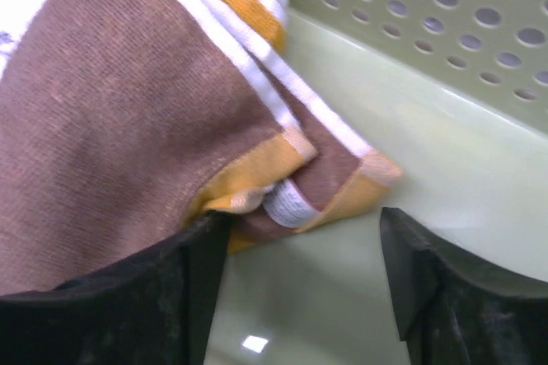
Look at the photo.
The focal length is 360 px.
Right now, the brown towel located at (x=133, y=125) is 2.8 inches from the gripper tips.
